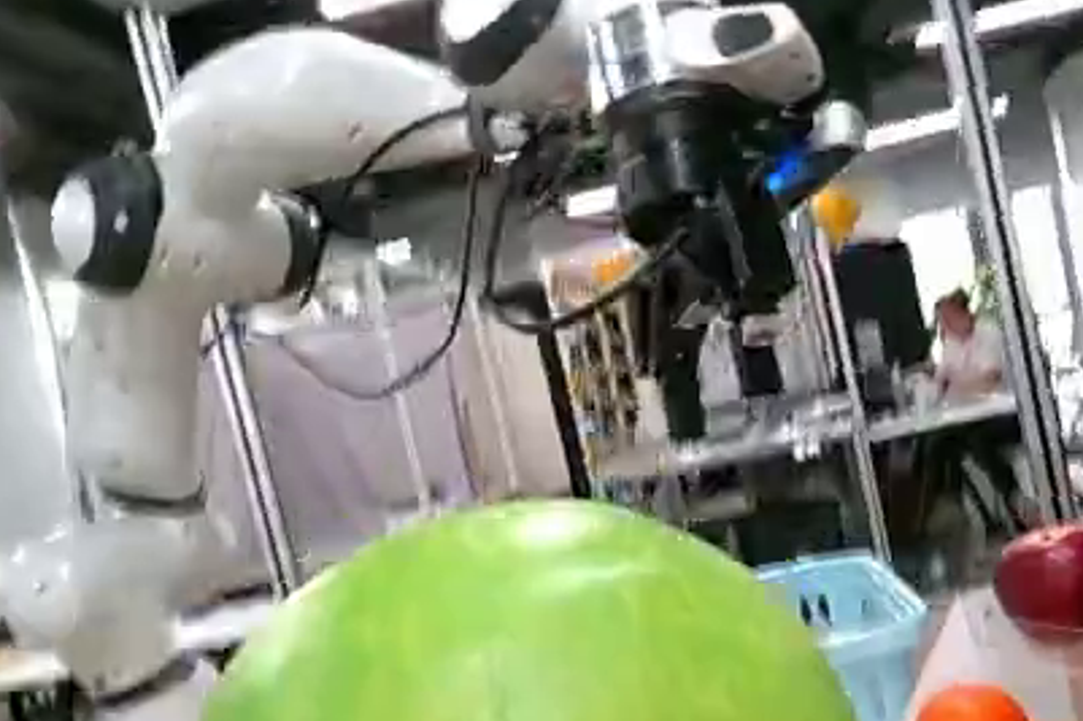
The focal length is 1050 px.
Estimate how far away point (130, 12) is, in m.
1.563
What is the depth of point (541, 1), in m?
0.606
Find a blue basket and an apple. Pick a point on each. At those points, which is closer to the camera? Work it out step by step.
Blue basket: at (849, 603), depth ≈ 108.2 cm
Apple: at (1041, 581), depth ≈ 66.4 cm
Compare the depths: 66.4 < 108.2
Closer to the camera: apple
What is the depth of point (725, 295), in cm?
57.3
